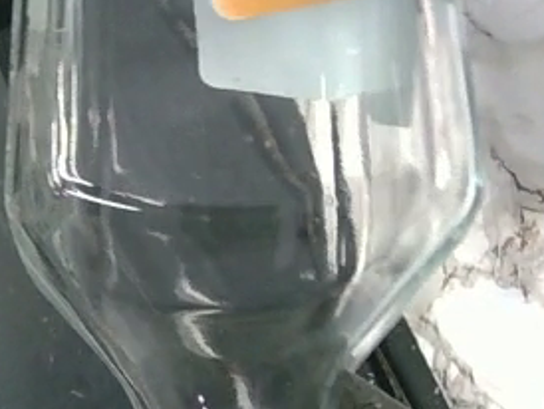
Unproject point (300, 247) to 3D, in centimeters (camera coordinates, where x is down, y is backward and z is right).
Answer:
(0.7, -11.8, 0.4)

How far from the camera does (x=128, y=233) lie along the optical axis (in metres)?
0.115

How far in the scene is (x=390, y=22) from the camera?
11.6cm

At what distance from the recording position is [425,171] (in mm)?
123

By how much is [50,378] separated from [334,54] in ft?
1.203

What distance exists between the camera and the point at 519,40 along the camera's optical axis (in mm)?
301

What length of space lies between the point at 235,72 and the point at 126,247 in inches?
1.18

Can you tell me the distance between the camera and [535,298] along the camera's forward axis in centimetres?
29.5

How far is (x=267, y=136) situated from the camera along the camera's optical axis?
116 mm

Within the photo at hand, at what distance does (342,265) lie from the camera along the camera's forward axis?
0.120 m

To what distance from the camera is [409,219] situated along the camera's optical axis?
123mm

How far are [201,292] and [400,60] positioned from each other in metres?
0.044

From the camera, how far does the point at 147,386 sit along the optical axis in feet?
0.388

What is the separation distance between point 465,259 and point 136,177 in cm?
21.7

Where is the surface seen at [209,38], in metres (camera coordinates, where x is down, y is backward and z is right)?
(-0.023, -0.113, -0.009)

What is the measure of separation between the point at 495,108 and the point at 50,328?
0.871 ft

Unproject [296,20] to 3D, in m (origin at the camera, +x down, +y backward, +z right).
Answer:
(-0.025, -0.114, 0.003)

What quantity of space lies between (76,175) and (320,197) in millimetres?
37
